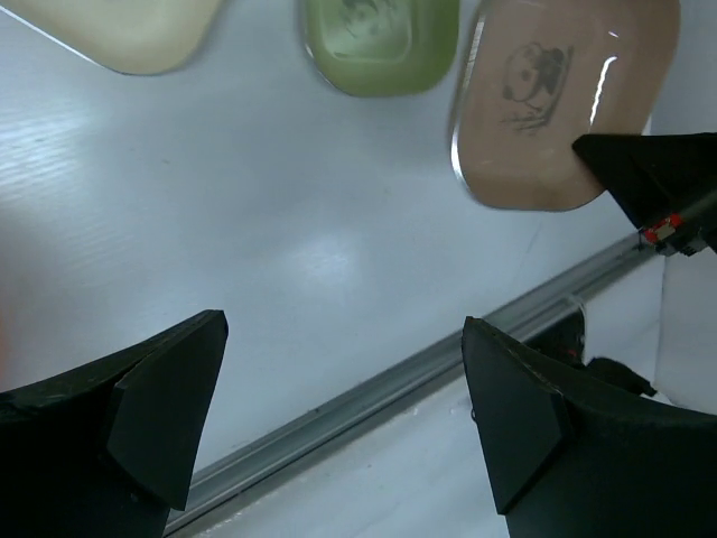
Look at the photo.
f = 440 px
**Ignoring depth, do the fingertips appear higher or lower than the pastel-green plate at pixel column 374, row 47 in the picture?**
lower

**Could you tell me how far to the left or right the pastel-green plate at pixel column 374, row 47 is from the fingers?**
right: 0.7 inches

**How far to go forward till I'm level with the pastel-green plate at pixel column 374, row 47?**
roughly 12.2 inches

